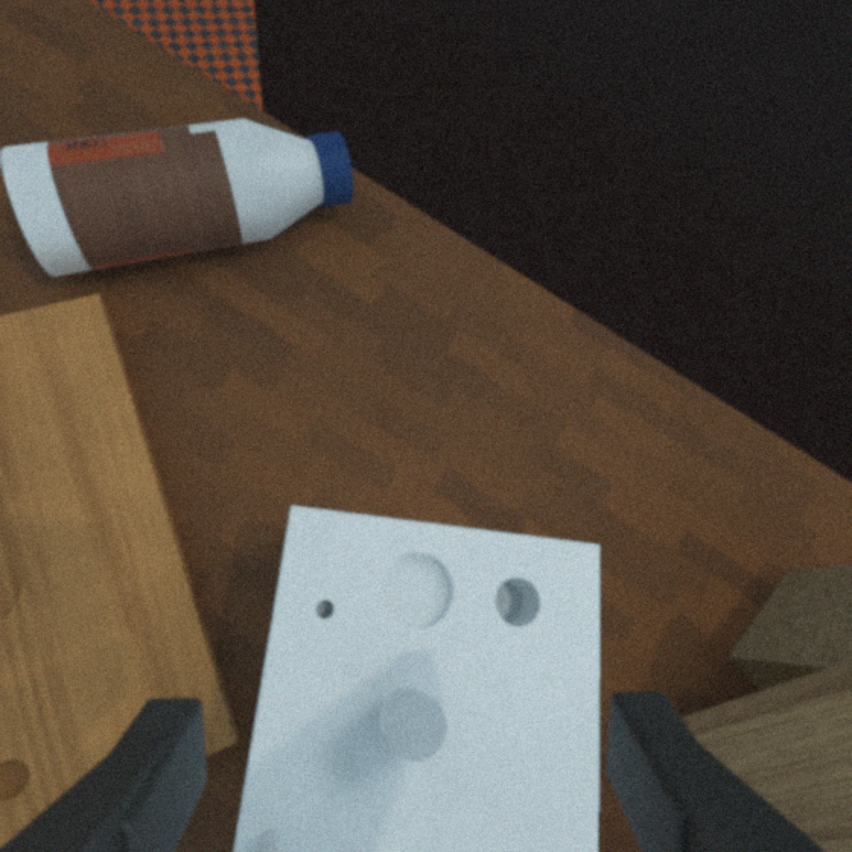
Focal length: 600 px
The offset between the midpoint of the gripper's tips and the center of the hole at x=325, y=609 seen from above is 24 mm.
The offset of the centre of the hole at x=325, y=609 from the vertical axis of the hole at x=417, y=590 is 28 mm.
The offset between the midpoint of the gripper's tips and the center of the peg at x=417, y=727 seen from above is 14 mm.
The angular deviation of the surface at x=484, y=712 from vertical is 90 deg.
